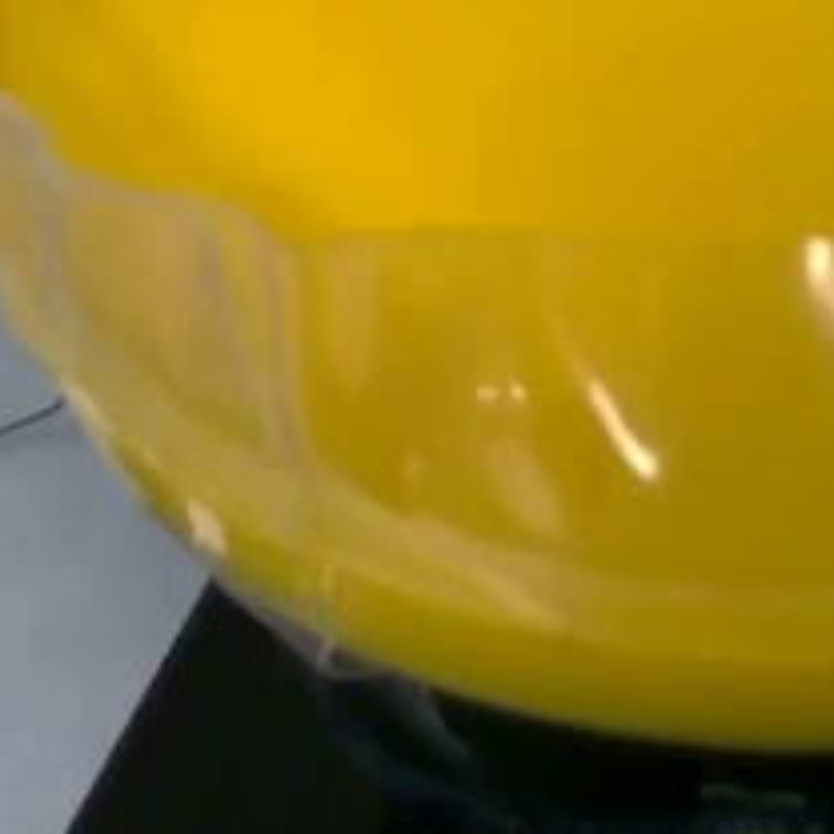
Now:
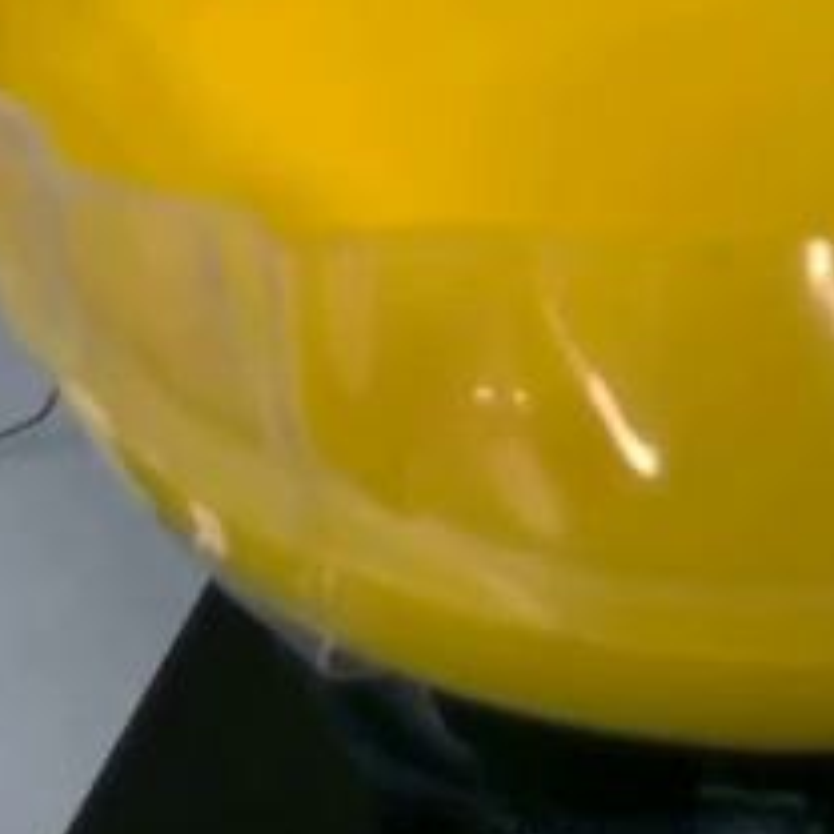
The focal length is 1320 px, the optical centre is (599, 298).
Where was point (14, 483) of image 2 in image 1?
[31, 471]
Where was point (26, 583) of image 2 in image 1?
[42, 571]
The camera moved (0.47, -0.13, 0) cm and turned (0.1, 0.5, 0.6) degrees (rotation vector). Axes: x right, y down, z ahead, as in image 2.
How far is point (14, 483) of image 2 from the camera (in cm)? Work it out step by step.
Same point in image 1: (31, 471)
Lens distortion: small
With the camera's turn undone = (31, 471) rotated by (-0.1, -0.5, -0.6) degrees = (19, 480)
Disparity in x = 19 - 14 = 5 px, too small to triangulate
Estimated depth ~ 142.5 cm
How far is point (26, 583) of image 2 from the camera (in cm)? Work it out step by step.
Same point in image 1: (42, 571)
Lens distortion: small
With the camera's turn undone = (42, 571) rotated by (-0.1, -0.5, -0.6) degrees = (31, 580)
Disparity in x = 31 - 26 = 5 px, too small to triangulate
Estimated depth ~ 135.9 cm
